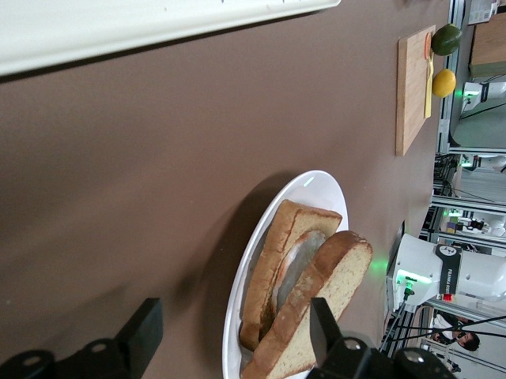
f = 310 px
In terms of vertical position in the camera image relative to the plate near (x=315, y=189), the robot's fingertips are further down.
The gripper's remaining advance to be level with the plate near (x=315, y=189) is 13 cm.
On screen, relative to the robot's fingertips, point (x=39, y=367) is lower.
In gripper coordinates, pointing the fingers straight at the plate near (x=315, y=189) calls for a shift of 7 cm to the right and 5 cm up.
